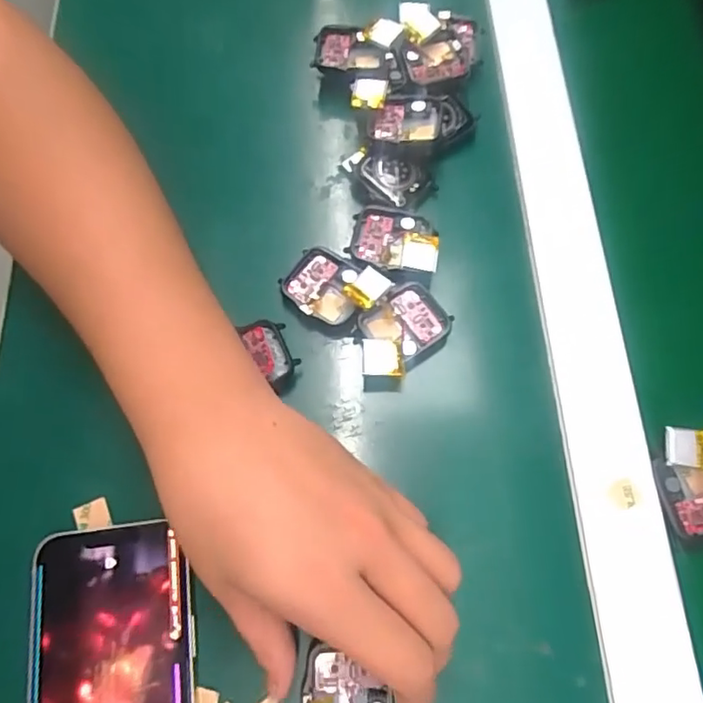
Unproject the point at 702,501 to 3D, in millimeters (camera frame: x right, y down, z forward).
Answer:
(169, 72, 275)

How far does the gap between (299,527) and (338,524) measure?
1.4 centimetres

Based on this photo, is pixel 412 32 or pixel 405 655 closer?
pixel 405 655

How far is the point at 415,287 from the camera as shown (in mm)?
306

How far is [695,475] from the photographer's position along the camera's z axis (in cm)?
28.5

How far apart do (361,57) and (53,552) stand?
324mm

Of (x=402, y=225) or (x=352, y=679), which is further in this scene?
(x=402, y=225)

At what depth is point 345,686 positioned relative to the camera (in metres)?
0.245

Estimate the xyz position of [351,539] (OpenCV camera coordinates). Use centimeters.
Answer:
(0.0, 6.8, 20.6)

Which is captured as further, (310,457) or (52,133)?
(52,133)

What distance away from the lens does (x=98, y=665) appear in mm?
249

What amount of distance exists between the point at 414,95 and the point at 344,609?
280mm

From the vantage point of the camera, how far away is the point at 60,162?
0.855ft

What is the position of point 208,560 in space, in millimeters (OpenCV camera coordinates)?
(-54, 79, 214)

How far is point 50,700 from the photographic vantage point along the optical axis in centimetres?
24.6

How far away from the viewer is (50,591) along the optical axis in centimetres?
26.0

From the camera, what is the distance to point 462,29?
1.184 ft

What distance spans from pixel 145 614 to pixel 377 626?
0.382 ft

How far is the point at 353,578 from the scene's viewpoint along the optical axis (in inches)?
7.96

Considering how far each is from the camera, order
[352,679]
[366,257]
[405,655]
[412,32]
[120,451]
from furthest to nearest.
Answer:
[412,32] > [366,257] > [120,451] > [352,679] > [405,655]

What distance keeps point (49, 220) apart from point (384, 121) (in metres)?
0.188

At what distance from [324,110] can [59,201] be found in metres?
0.181

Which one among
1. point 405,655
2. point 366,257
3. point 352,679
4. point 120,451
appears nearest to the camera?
point 405,655
